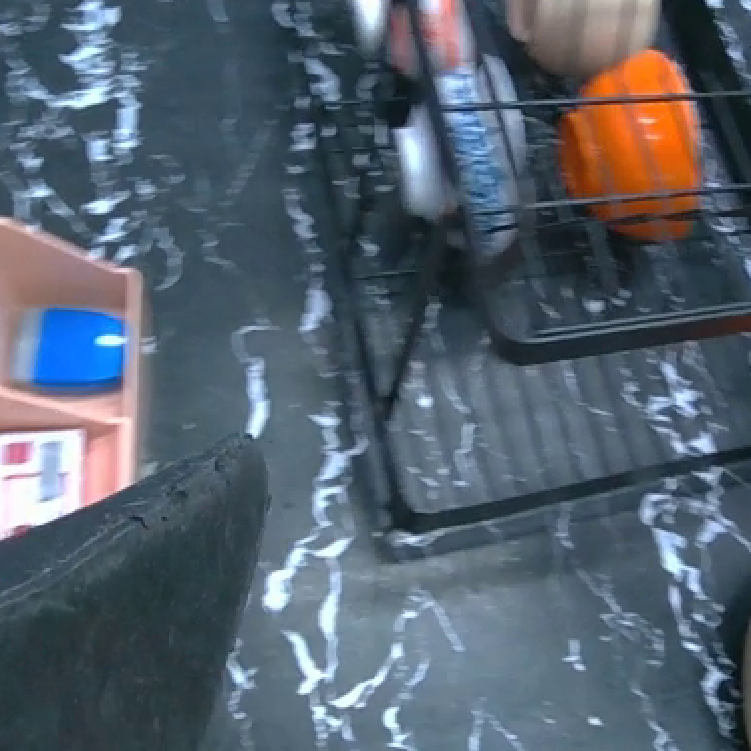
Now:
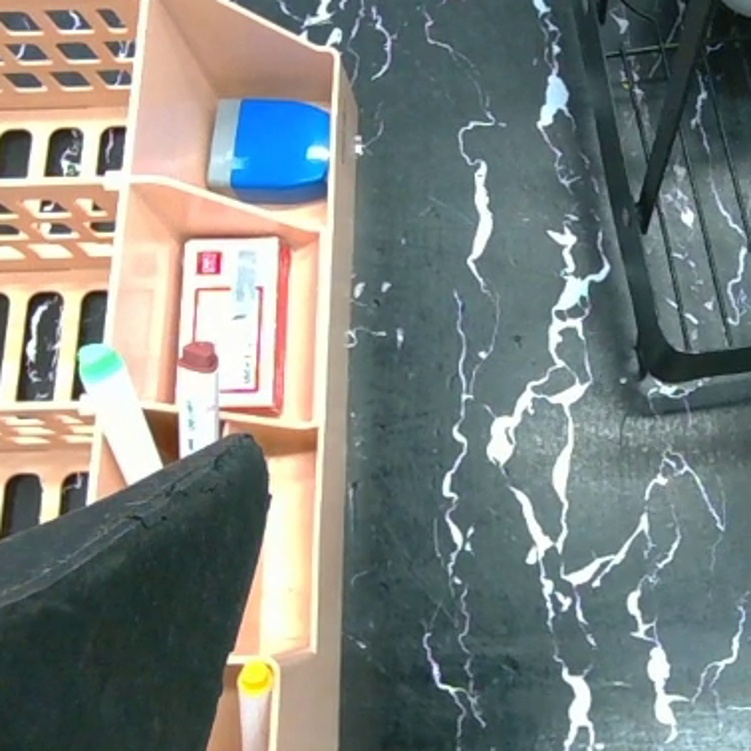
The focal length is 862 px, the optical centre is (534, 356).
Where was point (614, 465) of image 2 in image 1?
[372, 605]
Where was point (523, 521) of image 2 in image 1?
[296, 659]
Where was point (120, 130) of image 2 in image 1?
out of view
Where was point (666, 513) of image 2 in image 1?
[415, 641]
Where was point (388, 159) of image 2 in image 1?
[173, 357]
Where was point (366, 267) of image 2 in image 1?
[156, 449]
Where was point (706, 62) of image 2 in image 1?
[437, 286]
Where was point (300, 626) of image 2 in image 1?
out of view
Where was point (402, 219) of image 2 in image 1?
[187, 408]
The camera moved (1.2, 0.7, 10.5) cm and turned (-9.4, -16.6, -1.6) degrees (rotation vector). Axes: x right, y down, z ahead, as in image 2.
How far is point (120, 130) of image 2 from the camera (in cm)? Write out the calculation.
Same point in image 1: out of view, so can't triangulate
Depth: about 39.7 cm
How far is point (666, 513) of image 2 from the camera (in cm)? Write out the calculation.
Same point in image 1: (415, 641)
Lens distortion: small
Without the rotation = (415, 641) rotated by (9.4, 16.6, 1.6) degrees = (661, 490)
Parallax in y = 490 - 513 = -23 px
Pixels from centre = 490 - 356 = 134 px
Depth = (focal length * move down - pixels from centre * move ahead) / parallax = (862 * 0.7 - 134 * 10.5) / (-23) = (603.4 - 1407) / (-23) = -803.6 / (-23) = 34.9 cm
